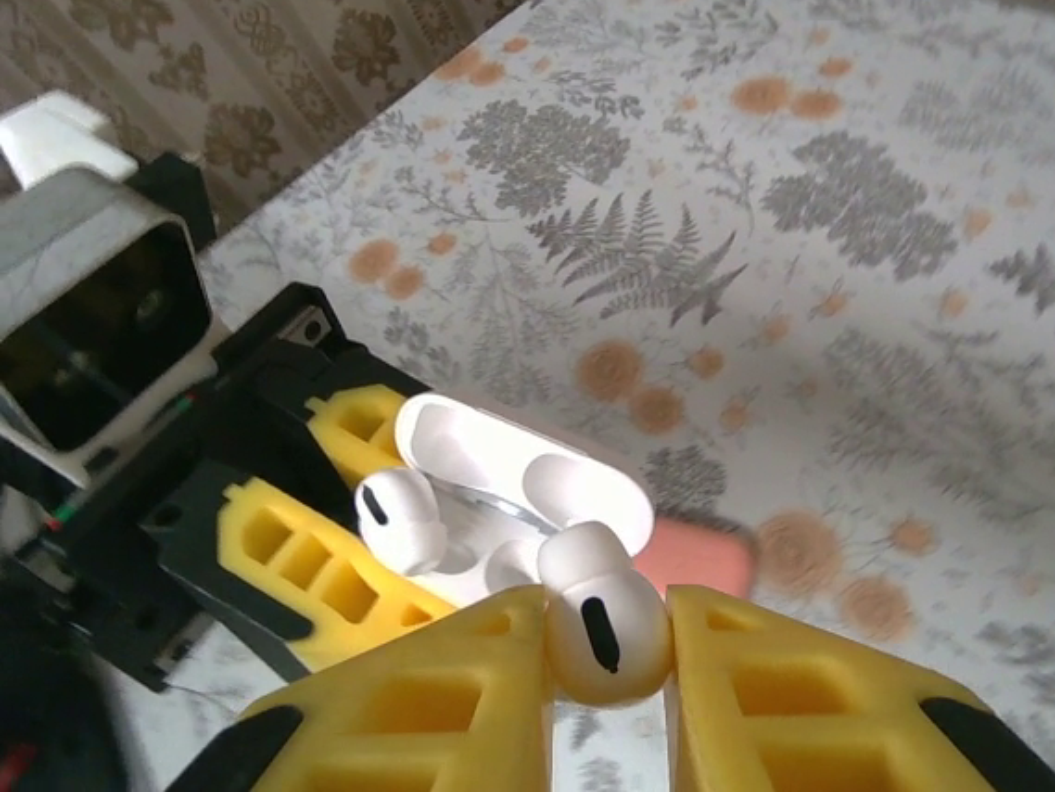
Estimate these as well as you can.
[request] Estimate the distance from the camera to the white earbud seen at (401, 527). (Unit: cm) Number only.
[reply] 14.4
[request] I'm about to grab the white earbud seen at (401, 527). How wide is it in cm? Number only.
[reply] 1.7
[request] Estimate the real-world distance between the white earbud seen at (401, 527) and the coral-pink pebble-like case seen at (681, 555). (Unit: cm) Number only.
[reply] 21.7
